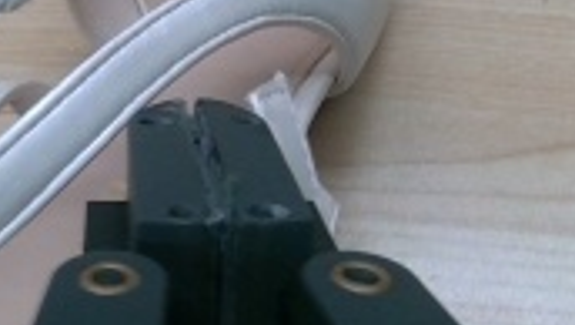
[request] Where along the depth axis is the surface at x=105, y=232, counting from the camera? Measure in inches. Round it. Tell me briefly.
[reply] The camera is separated from the surface at x=105, y=232 by 4 inches.
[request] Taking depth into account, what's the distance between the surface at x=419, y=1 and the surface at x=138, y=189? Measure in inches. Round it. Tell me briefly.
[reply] A string stretched from the surface at x=419, y=1 to the surface at x=138, y=189 would measure 5 inches.
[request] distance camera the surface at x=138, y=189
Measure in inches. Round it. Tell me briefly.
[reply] The surface at x=138, y=189 sits 3 inches from the camera.
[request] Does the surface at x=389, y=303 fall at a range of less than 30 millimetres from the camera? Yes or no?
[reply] No
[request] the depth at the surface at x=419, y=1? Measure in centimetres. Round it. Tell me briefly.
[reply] From the viewpoint of this photo, the surface at x=419, y=1 is 19 centimetres away.
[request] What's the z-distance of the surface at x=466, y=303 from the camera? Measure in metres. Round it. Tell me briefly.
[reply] Relative to the camera, the surface at x=466, y=303 sits at a depth of 0.16 metres.
